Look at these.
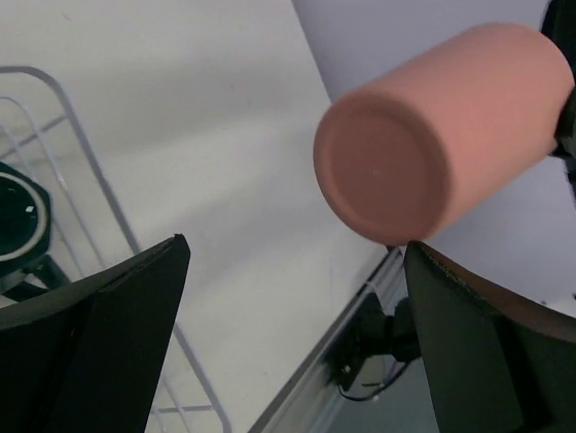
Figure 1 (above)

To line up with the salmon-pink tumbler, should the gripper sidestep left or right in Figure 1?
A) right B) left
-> A)
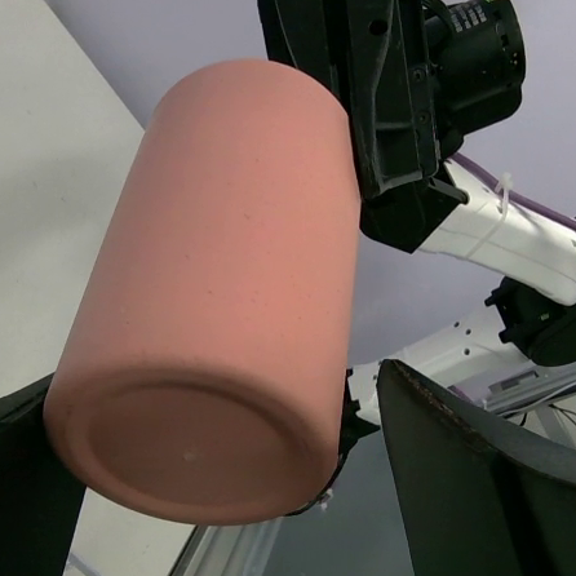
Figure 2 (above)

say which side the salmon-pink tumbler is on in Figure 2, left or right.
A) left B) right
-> A)
